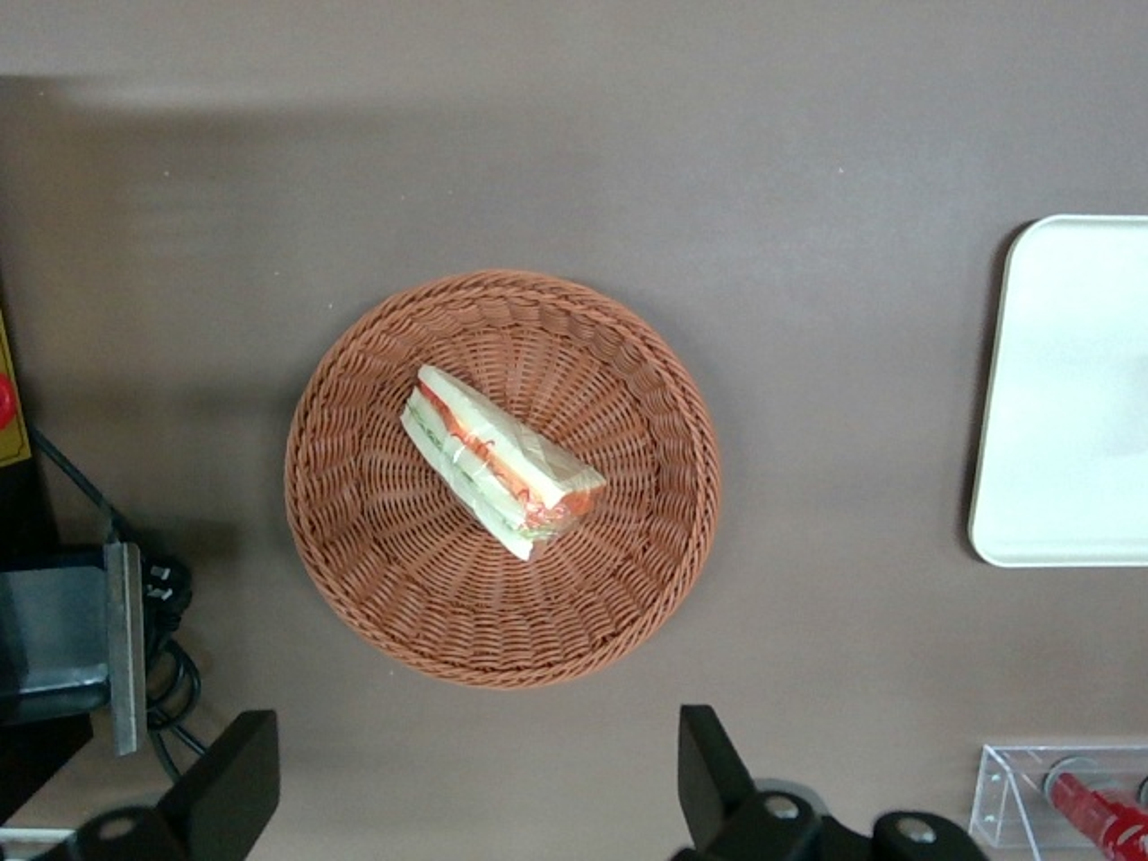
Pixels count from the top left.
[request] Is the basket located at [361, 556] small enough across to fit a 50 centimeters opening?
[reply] yes
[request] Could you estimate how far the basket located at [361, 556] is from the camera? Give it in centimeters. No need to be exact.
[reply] Roughly 51 centimeters.
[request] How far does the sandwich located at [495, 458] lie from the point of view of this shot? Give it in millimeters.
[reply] 417 millimeters or so.
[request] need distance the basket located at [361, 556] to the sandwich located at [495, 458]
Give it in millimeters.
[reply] They're about 159 millimeters apart.
